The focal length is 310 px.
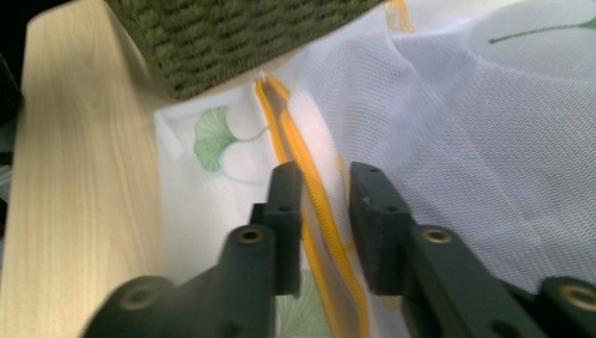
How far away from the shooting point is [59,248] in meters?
0.19

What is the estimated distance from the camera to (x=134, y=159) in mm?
226

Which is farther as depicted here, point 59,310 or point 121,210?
point 121,210

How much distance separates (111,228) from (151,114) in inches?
3.94

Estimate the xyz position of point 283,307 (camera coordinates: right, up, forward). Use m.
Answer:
(-0.007, -0.067, 0.147)

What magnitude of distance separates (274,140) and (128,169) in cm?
11.0

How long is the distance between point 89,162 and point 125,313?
0.736ft

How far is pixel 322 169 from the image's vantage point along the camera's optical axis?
9.9 cm

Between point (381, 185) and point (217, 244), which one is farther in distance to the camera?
point (217, 244)

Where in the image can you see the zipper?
(295, 148)

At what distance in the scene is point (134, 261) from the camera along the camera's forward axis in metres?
0.18

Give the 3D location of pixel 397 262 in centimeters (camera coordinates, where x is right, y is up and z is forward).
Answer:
(2.5, -2.3, 7.6)

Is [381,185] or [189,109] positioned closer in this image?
[381,185]

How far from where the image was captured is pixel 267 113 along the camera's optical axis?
224mm

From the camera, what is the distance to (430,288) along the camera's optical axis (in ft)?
0.19

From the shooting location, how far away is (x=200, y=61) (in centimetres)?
23.8

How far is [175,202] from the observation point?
0.647 ft

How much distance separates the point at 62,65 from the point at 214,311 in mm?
380
